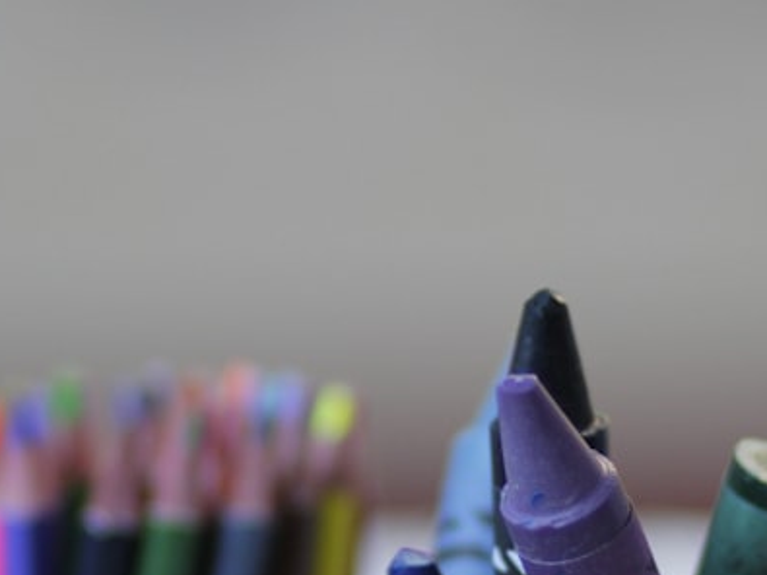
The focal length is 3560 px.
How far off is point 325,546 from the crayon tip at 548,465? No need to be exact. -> ~6 in
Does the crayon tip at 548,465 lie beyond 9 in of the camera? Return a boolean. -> True
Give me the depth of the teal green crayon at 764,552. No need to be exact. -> ~17 in
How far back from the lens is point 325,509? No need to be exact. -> ~21 in
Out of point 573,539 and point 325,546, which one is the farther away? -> Point 325,546
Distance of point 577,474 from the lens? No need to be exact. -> ~16 in
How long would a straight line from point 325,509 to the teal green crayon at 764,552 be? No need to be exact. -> ~5 in
